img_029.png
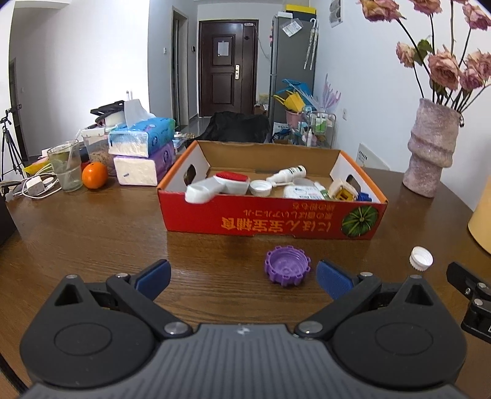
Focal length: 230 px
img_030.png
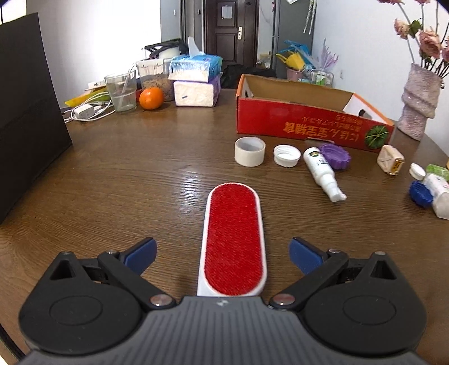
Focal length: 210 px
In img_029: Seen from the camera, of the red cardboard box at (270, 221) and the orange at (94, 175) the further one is the orange.
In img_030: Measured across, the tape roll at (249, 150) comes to 4 centimetres.
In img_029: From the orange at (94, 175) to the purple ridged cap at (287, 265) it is 42 centimetres.
